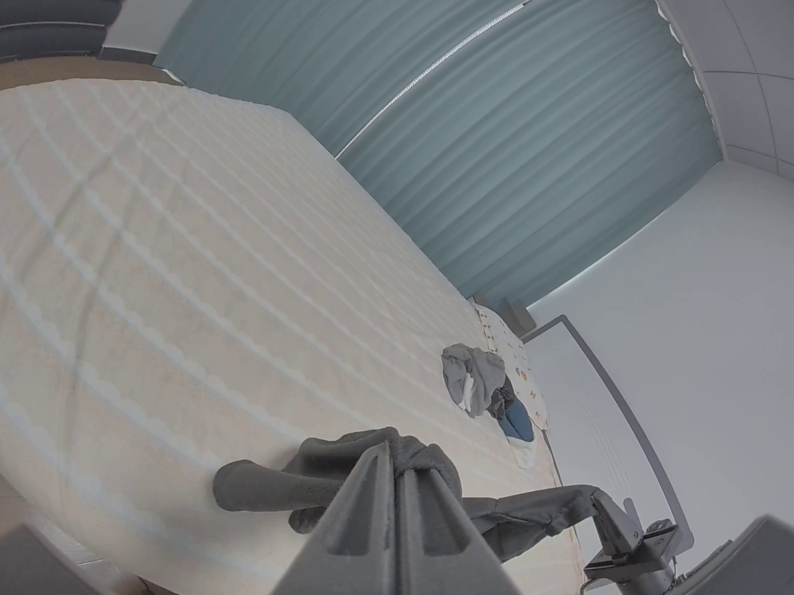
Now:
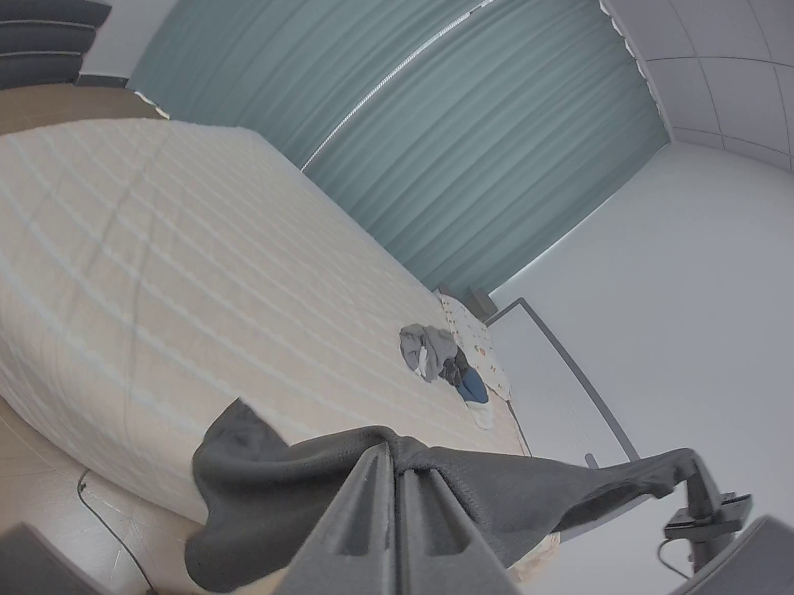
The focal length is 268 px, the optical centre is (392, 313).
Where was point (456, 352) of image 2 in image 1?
[504, 381]
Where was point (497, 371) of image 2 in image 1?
[536, 398]
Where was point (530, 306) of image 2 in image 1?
[572, 324]
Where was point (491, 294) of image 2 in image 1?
[529, 308]
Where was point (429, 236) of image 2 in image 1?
[469, 240]
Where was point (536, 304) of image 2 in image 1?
[578, 323]
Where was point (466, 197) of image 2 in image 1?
[512, 200]
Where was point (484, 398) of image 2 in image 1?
[530, 436]
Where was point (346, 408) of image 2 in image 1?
hidden
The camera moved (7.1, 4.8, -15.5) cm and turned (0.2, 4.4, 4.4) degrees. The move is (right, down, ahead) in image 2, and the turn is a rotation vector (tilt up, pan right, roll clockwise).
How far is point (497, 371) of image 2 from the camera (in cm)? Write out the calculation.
Match in image 1: (536, 398)
Lens distortion: too large to triangulate
Depth by eye ≈ 136.3 cm
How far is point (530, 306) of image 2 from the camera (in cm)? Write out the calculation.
Match in image 1: (572, 324)
Lens distortion: too large to triangulate
Depth by eye ≈ 175.2 cm
